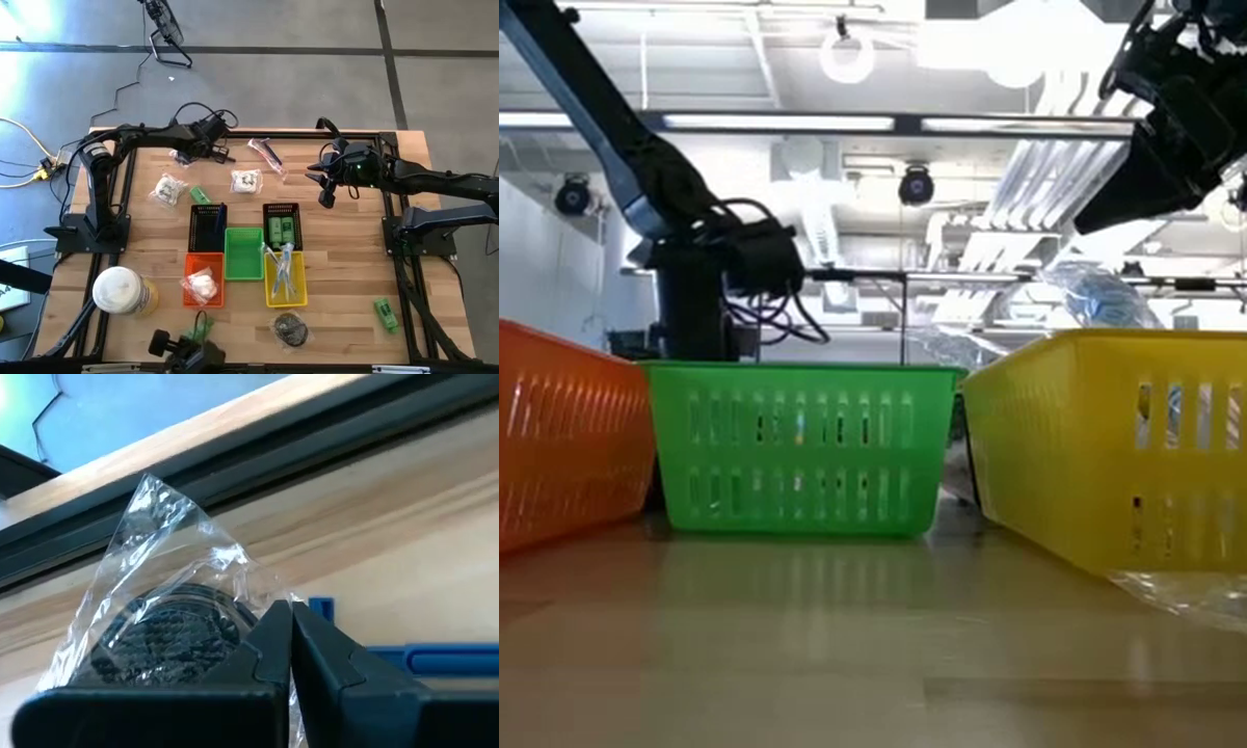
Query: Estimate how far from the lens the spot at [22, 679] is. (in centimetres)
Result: 14.2 centimetres
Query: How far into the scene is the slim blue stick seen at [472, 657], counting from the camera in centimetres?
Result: 10.2 centimetres
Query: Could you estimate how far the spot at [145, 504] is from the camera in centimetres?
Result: 12.7 centimetres
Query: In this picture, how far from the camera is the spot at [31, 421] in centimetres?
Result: 130.8 centimetres
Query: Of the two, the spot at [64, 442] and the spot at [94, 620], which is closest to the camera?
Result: the spot at [94, 620]
